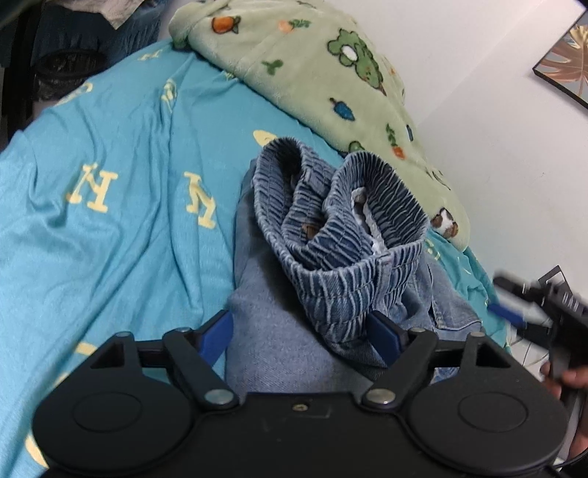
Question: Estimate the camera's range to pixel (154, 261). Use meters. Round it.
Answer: 0.16 metres

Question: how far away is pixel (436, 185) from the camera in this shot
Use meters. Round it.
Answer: 0.58 metres

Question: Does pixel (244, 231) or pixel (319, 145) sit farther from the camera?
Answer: Pixel (319, 145)

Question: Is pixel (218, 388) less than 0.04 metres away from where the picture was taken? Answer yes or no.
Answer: No

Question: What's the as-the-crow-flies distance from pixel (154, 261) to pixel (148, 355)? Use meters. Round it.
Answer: 0.10 metres

